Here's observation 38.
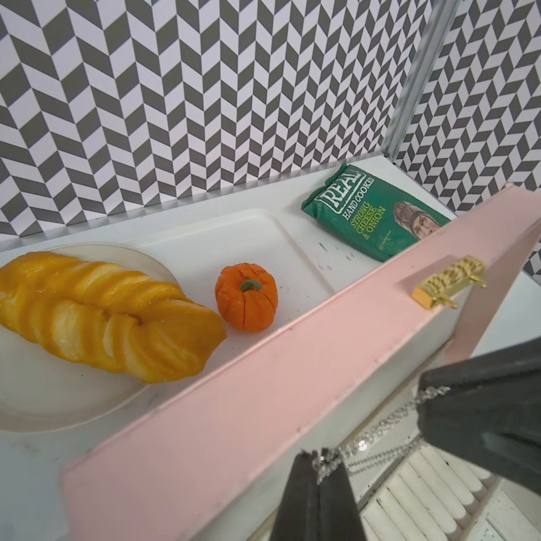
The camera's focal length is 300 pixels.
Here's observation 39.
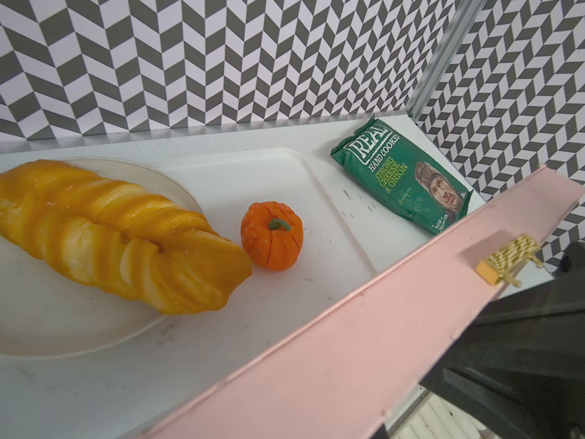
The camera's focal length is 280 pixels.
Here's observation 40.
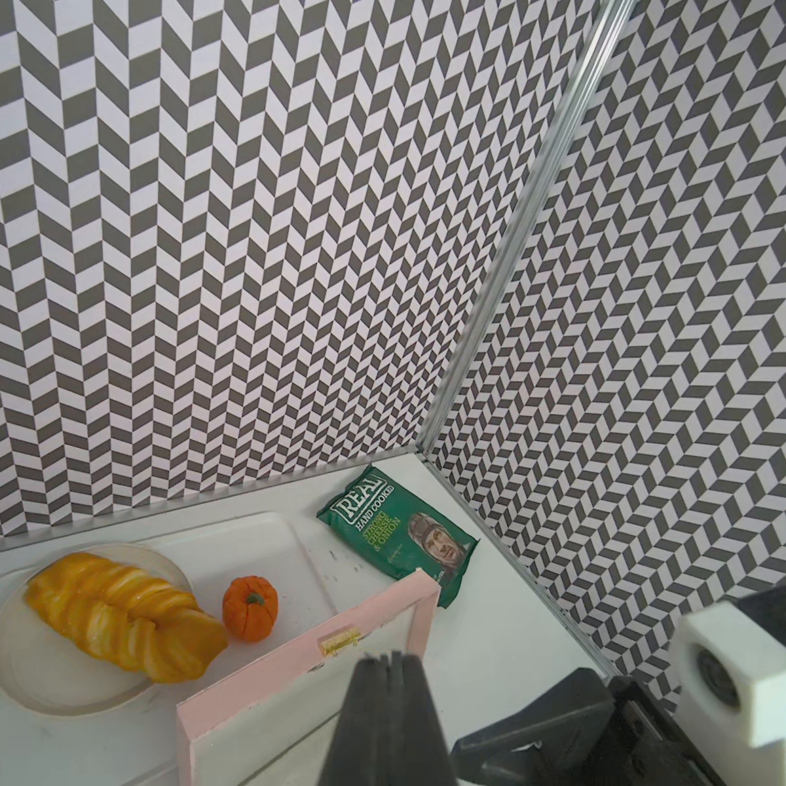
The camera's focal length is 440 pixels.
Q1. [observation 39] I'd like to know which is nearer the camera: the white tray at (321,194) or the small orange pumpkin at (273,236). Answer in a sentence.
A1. When the white tray at (321,194) and the small orange pumpkin at (273,236) are compared by distance to the camera, the closer is the small orange pumpkin.

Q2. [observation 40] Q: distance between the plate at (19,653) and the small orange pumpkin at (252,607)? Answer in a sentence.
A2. Taking depth into account, the plate at (19,653) and the small orange pumpkin at (252,607) are 25.2 cm apart.

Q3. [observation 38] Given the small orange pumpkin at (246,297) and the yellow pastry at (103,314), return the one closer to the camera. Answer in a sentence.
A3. The small orange pumpkin at (246,297) and the yellow pastry at (103,314) differ in depth, and the closer of them is the yellow pastry.

